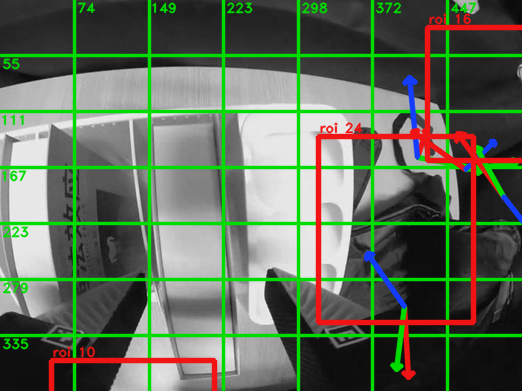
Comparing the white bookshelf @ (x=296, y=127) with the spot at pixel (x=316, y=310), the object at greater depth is the white bookshelf @ (x=296, y=127).
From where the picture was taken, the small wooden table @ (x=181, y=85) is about 12.2 in away.
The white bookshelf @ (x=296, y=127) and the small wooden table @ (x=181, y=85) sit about 9.4 in from each other.
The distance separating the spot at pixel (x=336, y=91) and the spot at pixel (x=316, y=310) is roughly 17.1 in.
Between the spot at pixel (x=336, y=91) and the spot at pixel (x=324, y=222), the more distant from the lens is the spot at pixel (x=336, y=91).
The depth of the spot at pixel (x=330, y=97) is 15.9 in.
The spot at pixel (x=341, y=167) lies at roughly 7.5 in from the camera.
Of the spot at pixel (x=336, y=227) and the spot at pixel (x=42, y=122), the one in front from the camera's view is the spot at pixel (x=336, y=227).
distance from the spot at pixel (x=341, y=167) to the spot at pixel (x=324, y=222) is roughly 2.1 in
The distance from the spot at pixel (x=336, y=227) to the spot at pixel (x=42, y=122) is 16.4 in.
